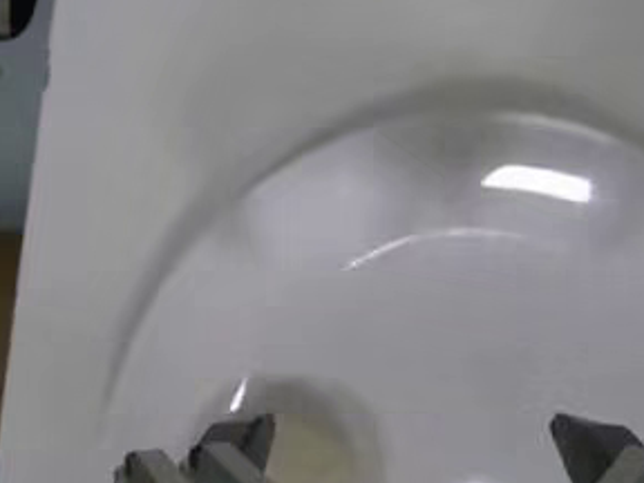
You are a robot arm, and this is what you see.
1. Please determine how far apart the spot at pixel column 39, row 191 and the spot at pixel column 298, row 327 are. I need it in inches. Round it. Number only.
5
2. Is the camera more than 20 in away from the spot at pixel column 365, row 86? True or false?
false
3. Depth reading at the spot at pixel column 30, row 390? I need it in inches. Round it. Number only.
13
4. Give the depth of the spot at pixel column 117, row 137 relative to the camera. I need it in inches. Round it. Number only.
13
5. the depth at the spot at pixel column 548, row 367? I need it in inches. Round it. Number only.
12
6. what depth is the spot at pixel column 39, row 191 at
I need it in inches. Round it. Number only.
13
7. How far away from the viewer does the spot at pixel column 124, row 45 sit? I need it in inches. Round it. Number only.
13
